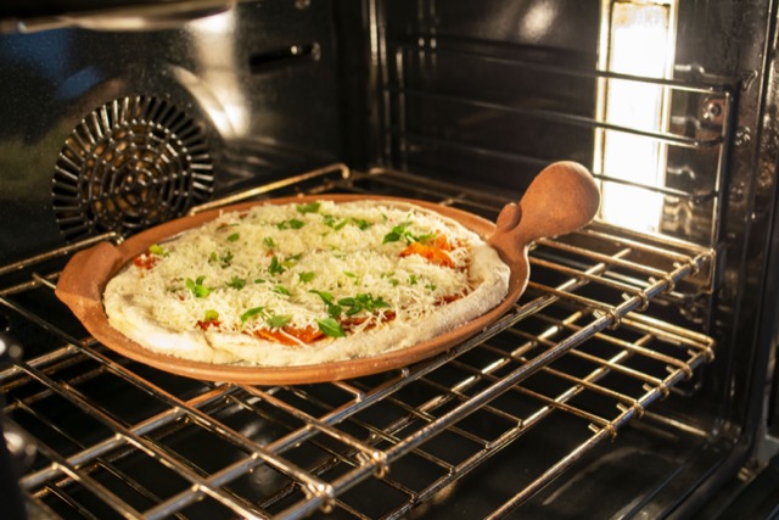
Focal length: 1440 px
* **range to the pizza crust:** 96cm
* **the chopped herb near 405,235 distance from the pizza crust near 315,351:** 18cm
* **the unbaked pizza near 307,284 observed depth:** 104cm
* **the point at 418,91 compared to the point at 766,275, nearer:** the point at 766,275
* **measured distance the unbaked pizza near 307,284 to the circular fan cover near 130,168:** 20cm
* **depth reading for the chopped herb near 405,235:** 111cm
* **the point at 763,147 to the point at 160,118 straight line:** 47cm
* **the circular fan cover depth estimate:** 114cm
